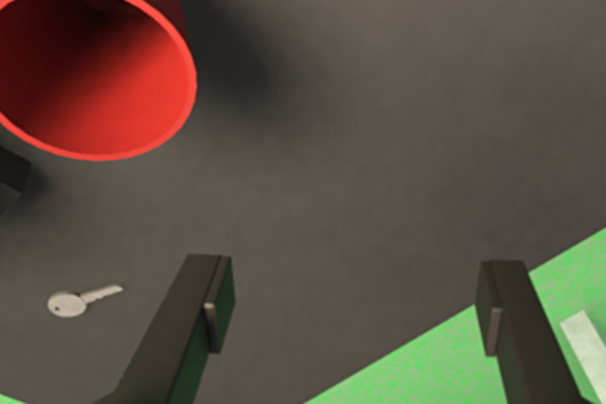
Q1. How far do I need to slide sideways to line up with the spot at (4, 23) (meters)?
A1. left by 0.145

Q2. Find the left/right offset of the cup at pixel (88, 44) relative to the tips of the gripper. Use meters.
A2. left by 0.140

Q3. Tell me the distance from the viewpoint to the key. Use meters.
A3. 0.475

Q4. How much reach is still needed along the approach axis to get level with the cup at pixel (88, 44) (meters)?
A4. 0.203

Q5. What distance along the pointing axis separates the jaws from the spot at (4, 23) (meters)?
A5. 0.145

